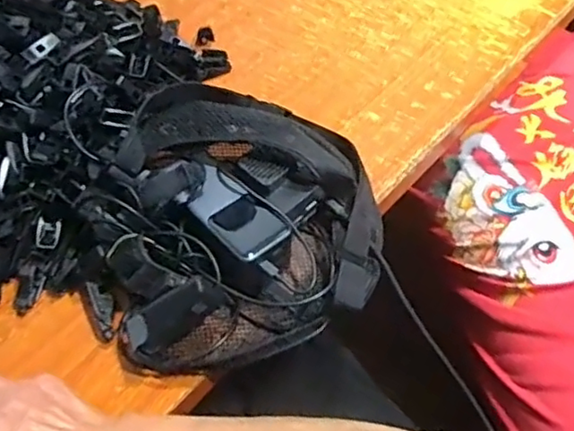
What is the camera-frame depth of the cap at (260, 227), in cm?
53.1
